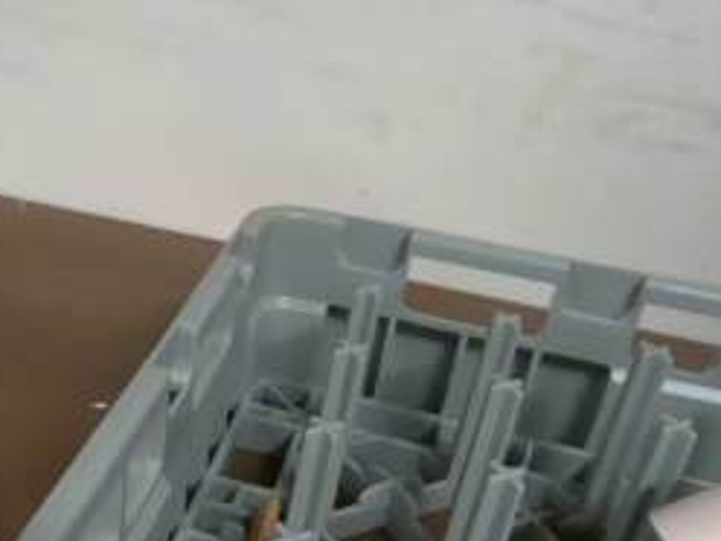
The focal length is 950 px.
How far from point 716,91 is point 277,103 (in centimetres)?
24.5

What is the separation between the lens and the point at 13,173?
64.9 cm

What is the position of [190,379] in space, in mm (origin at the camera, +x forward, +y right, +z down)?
(313, -57, 37)

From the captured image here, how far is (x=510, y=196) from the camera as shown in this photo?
0.618 m

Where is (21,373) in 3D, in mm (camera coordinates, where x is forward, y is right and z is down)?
(450, -169, 51)

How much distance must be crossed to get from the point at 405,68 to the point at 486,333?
0.694 feet

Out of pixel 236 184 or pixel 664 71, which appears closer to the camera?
pixel 664 71

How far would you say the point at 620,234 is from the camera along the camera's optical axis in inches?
24.38

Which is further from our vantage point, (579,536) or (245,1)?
(245,1)

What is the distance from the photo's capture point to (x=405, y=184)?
0.623m

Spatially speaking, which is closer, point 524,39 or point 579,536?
point 579,536

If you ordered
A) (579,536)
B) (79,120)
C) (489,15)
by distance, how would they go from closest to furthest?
(579,536), (489,15), (79,120)

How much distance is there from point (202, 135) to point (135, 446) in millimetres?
391

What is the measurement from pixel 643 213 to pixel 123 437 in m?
0.433

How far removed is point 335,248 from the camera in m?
0.435

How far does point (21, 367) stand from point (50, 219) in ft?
0.658

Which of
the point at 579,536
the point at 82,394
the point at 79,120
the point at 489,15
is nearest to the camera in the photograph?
the point at 579,536

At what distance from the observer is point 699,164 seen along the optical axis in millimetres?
599

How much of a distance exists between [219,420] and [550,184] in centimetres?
29.8

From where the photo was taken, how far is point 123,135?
24.83 inches

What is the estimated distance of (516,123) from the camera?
1.972 feet

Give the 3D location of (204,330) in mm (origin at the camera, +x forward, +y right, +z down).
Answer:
(324, -54, 20)

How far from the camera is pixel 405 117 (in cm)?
60.7
